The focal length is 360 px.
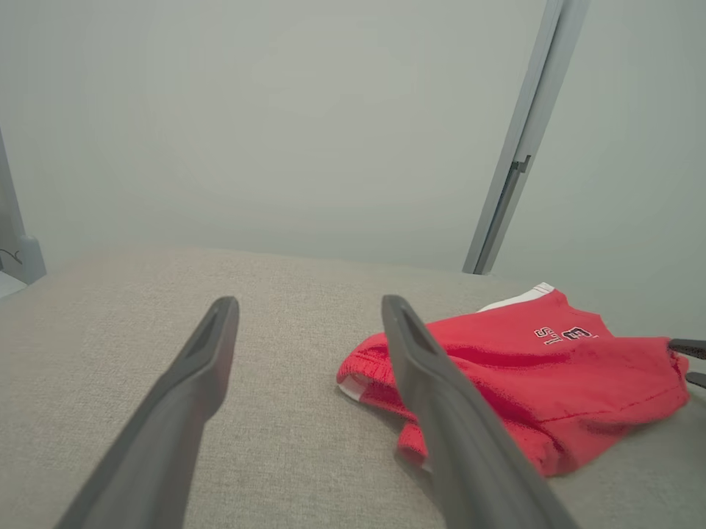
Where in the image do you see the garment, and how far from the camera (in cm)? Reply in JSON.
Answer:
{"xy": [530, 366], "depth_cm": 27.4}

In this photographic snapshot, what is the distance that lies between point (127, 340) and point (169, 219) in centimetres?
50.3

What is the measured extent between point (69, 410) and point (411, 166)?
66.1 centimetres

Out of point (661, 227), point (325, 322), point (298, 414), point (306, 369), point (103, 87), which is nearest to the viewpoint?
point (298, 414)

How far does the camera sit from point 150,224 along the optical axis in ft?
2.330

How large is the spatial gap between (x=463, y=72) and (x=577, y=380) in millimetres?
589

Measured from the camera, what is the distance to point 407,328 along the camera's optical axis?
0.091m

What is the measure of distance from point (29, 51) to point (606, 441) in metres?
0.927

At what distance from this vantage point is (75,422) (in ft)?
0.657

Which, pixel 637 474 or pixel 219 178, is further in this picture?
pixel 219 178

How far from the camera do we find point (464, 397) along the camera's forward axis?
72 millimetres

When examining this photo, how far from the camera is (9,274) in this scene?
943mm

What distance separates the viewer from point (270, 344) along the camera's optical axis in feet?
0.958

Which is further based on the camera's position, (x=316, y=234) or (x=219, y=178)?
(x=316, y=234)

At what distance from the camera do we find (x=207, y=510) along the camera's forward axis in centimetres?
17.1

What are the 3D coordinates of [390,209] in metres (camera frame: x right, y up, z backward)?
(0.076, 0.113, -0.755)

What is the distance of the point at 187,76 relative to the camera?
61.5 cm

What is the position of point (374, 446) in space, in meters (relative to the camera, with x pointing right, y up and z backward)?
(0.014, -0.114, -0.221)
